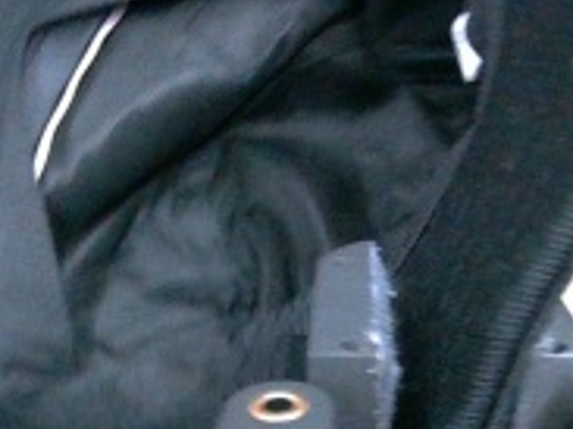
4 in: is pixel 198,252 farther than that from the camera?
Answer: Yep.
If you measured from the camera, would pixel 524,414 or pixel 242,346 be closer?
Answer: Pixel 524,414.
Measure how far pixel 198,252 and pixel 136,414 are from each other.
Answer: Roughly 2.5 in.
